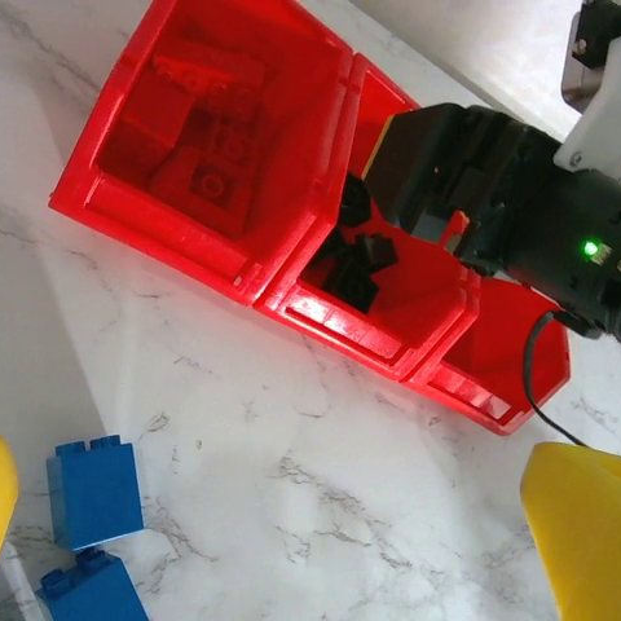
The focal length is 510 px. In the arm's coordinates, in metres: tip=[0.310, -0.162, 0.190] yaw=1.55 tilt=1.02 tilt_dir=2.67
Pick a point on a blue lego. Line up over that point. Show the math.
Blue lego: pixel (93, 484)
Where the gripper would land: (66, 480)
Error right in the picture ≈ 0.012 m
Error up in the picture ≈ -0.001 m
Picture right, in the arm's axes = (cos(yaw), sin(yaw)) = (cos(1.55), sin(1.55)) = (0.021, 1.000)
Picture up, in the arm's axes = (-sin(yaw), cos(yaw)) = (-1.000, 0.021)
Move = error right * picture right + error up * picture up = 0.012 * (0.021, 1.000) + (-0.001) * (-1.000, 0.021) = (0.001, 0.012) m
New position = tip + move = (0.310, -0.162) + (0.001, 0.012) = (0.311, -0.150) m
Length of the move = sqrt(0.001^2 + 0.012^2) = 0.012 m
Already lined up (within 0.02 m)? 0.012 < 0.02, so yes
